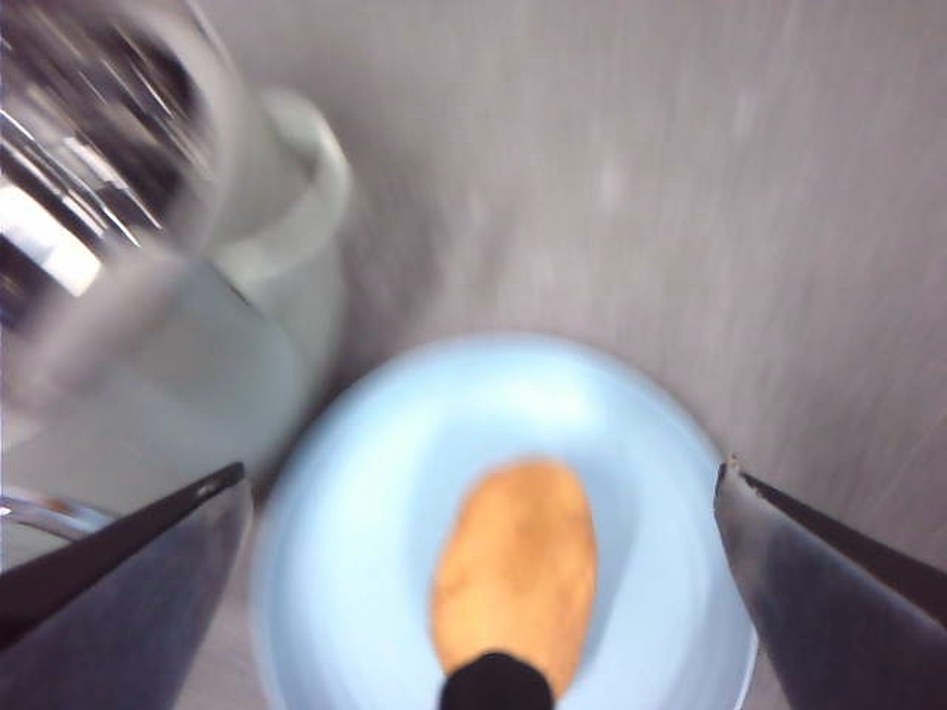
How long is a straight line from the fingertips to the plate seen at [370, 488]? Measure in millimetres. Reply in plain English.
=> approx 186 mm
How far are the pincers' tips from the potato? Measure in millimetres. Reply in plain English.
=> 113 mm away.
